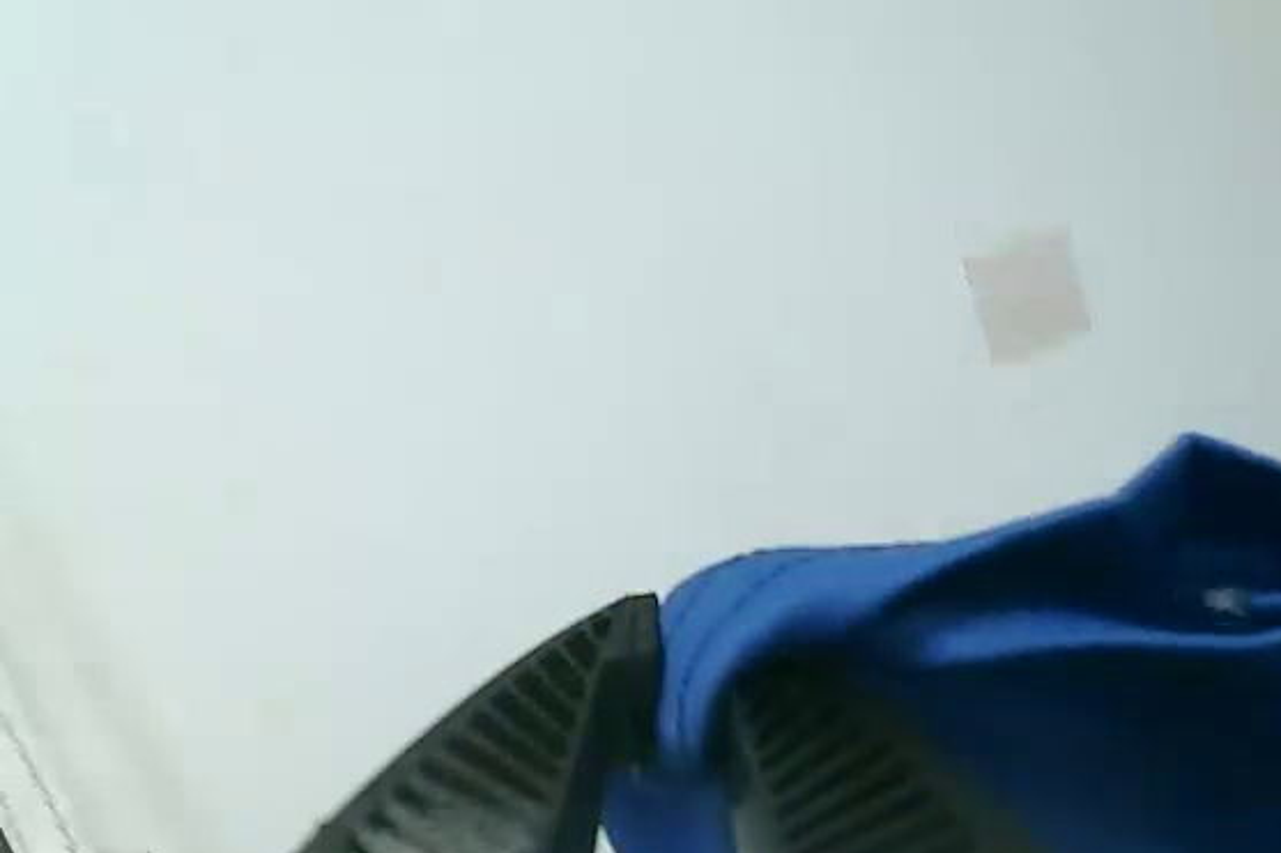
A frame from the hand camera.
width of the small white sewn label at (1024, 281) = 5.4cm.
